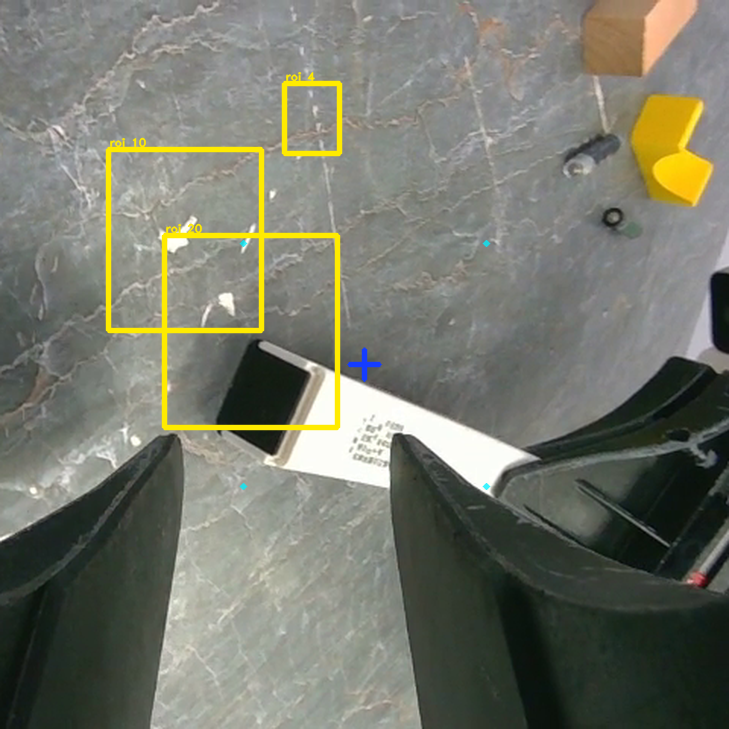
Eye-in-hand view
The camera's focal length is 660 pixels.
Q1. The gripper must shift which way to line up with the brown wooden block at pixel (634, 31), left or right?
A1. Right for the brown wooden block at pixel (634, 31).

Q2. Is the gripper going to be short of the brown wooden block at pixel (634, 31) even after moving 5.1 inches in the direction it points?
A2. Yes.

